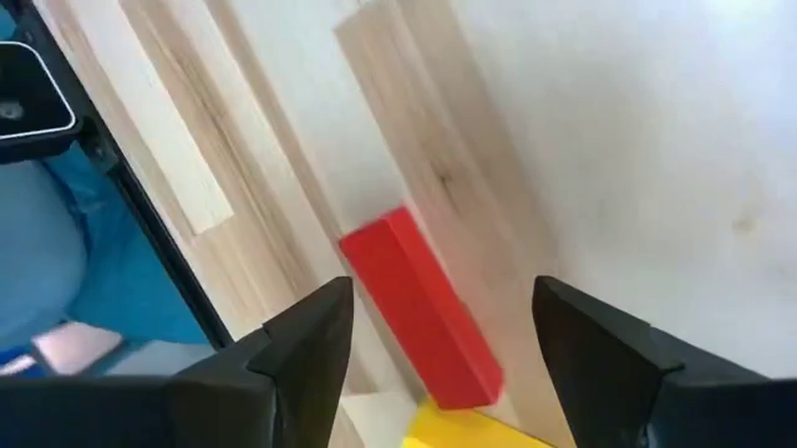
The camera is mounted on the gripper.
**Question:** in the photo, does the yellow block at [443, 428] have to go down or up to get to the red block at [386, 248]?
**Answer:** up

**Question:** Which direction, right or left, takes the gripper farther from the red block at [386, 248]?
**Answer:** right

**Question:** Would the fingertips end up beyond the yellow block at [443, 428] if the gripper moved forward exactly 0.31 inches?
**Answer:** no

